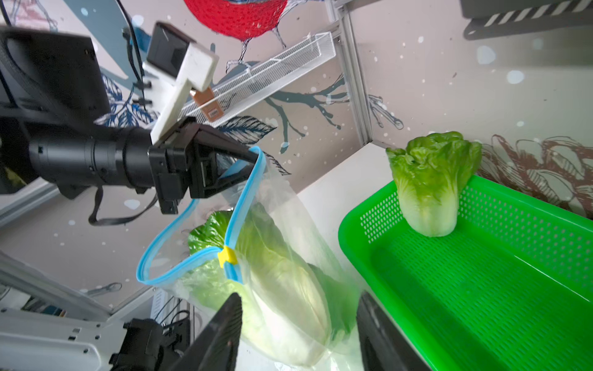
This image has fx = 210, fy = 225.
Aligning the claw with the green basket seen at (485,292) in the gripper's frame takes 30 centimetres to the right and 20 centimetres down.
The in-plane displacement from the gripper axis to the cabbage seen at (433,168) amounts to 22 centimetres to the right and 4 centimetres down.
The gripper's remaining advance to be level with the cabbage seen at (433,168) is 25 centimetres.
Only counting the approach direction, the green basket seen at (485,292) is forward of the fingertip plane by 16 centimetres.
